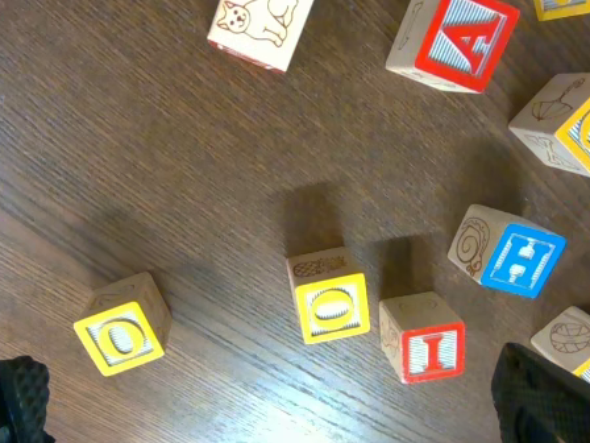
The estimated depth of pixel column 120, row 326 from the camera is 175 mm.
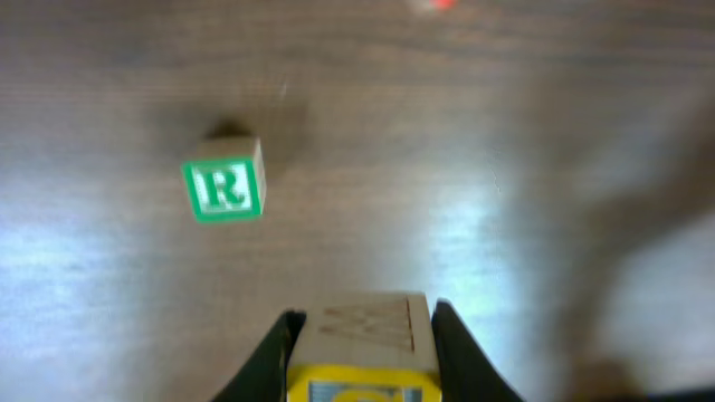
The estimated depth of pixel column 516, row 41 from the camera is 195 mm.
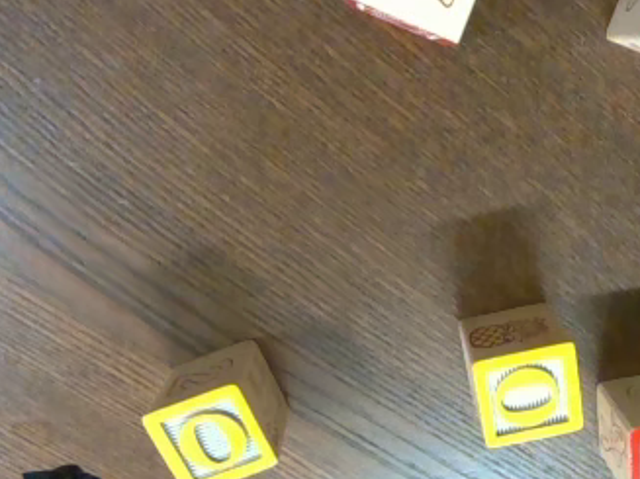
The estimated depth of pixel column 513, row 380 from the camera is 176 mm.
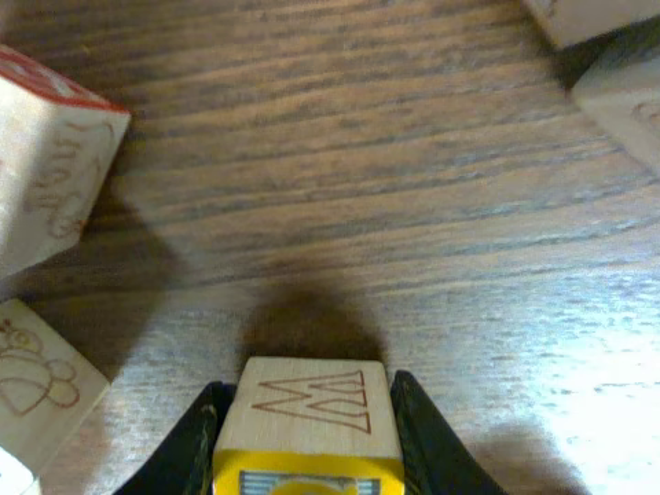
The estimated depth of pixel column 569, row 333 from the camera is 107 mm.
